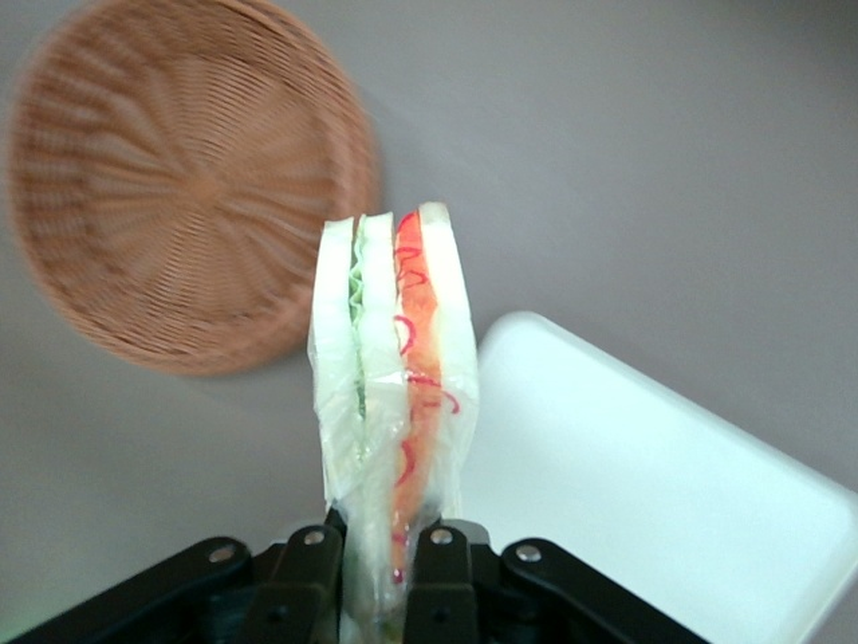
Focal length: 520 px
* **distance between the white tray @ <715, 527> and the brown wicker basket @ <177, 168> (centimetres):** 56
